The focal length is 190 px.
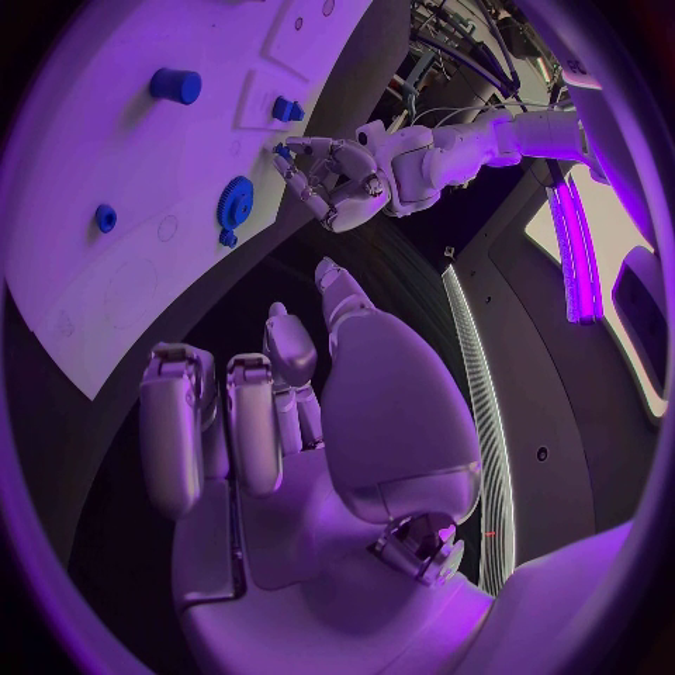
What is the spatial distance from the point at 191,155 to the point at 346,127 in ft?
1.507

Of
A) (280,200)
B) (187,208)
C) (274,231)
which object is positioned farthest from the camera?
(274,231)

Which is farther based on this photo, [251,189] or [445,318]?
[445,318]

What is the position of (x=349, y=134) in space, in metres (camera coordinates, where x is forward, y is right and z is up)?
(0.447, 0.049, 0.486)

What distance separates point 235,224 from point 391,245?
1944 millimetres

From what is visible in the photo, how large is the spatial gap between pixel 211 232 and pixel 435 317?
2011 mm

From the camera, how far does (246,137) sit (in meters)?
0.157

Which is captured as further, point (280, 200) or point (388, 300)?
point (388, 300)

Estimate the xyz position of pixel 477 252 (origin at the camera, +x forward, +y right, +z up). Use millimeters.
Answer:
(2259, 2156, 1006)

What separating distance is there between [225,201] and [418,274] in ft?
7.165

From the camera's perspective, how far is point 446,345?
1.709 m

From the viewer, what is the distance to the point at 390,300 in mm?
1349

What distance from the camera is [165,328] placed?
0.202m

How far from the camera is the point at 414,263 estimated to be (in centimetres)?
211.9

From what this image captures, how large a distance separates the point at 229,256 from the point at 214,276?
0.040 meters

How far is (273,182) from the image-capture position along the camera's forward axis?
274 millimetres

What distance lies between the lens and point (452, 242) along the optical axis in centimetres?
252.6

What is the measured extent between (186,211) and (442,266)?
3.364 m

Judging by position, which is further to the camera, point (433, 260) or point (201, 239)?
point (433, 260)

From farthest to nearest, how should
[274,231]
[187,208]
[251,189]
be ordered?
[274,231] → [251,189] → [187,208]

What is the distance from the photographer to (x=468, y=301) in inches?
85.08

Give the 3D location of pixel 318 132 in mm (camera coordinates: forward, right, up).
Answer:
(297, -29, 326)

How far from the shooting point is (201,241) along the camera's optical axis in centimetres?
19.3
